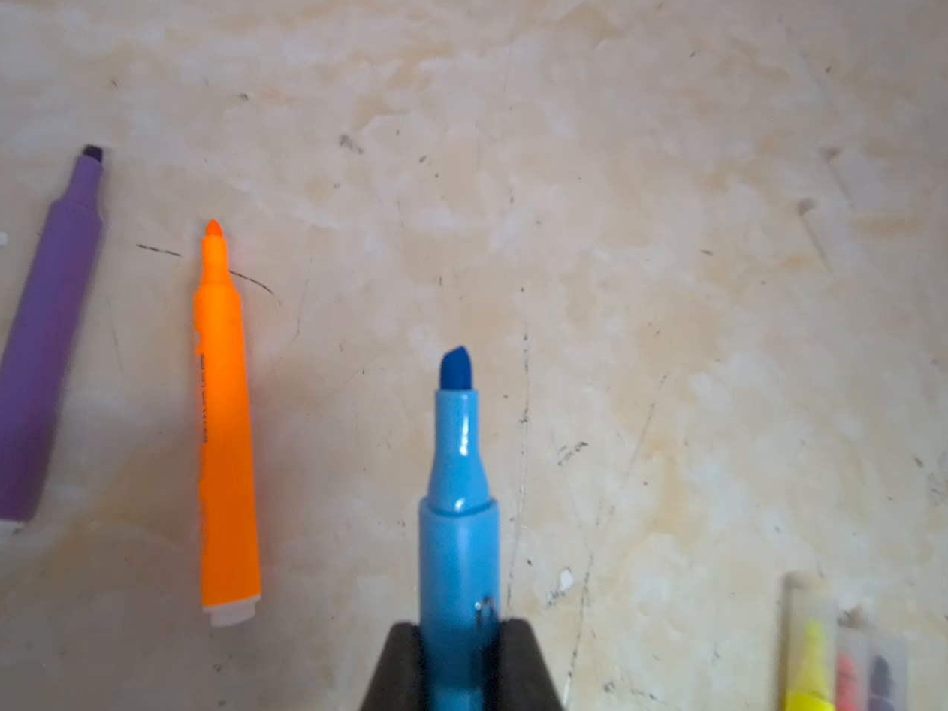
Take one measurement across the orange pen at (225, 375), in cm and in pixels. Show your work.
Actual size ≈ 11.9 cm
Edges: (221, 231), (232, 623)
Size in pixels = √((232 − 221)² + (623 − 231)²) = 392 px
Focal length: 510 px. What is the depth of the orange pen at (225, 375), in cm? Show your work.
Depth = focal length × actual size / size in pixels = 510 × 11.9 / 392 = 15.5 cm
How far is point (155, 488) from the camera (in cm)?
15.5
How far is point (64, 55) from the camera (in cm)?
19.1
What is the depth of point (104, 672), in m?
0.139
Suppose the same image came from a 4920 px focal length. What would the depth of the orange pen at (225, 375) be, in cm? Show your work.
Depth = focal length × actual size / size in pixels = 4920 × 11.9 / 392 = 149.4 cm
